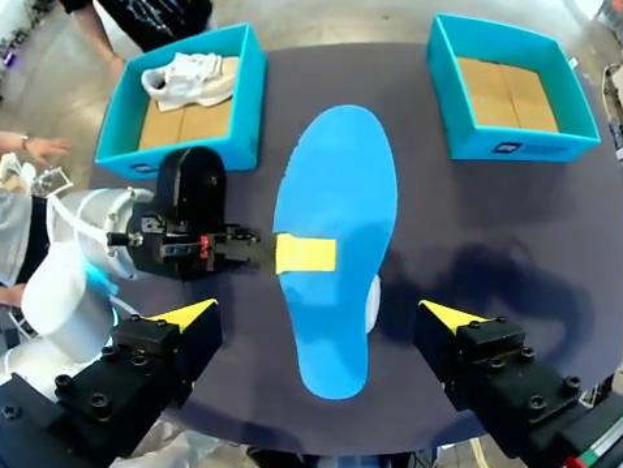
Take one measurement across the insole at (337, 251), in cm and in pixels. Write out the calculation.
True size: about 7.4 cm
Opposite edges: (276, 240), (382, 260)
Size in the image = sqrt((382 - 276)^2 + (260 - 240)^2) = 108 px
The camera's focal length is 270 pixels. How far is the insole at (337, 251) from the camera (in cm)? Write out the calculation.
Distance = focal length * true size / size in the image = 270 * 7.4 / 108 = 18.5 cm
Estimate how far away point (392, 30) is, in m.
1.55
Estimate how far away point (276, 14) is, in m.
1.69
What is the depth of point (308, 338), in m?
0.20
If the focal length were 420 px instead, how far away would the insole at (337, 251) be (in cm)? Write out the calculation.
Distance = focal length * true size / size in the image = 420 * 7.4 / 108 = 28.8 cm
